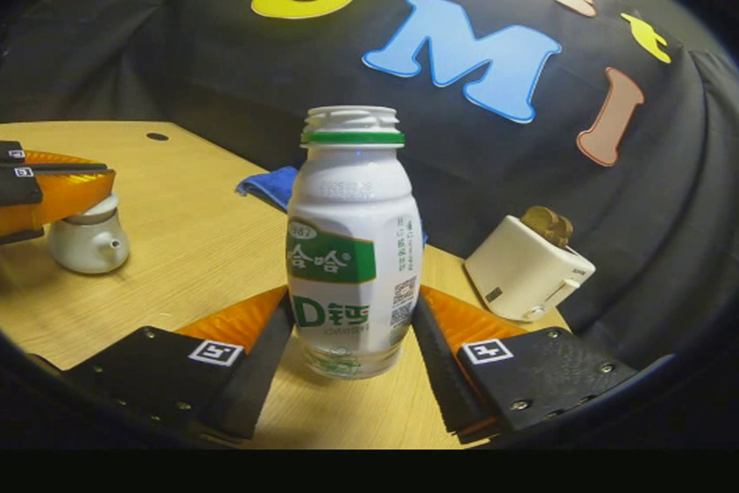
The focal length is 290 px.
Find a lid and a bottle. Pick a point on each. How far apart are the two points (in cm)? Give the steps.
Lid: pixel (354, 125), depth ≈ 10.1 cm
Bottle: pixel (354, 226), depth ≈ 10.0 cm
Gap in the image plane ≈ 4.1 cm
Depth gap = 10.1 - 10.0 = 0.1 cm
Straight-line distance = sqrt(gap in the image plane^2 + depth gap^2) = sqrt(4.1^2 + 0.1^2) = 4.1 cm
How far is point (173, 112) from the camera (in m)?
0.683
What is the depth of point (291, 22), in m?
0.567
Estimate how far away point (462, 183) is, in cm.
54.6
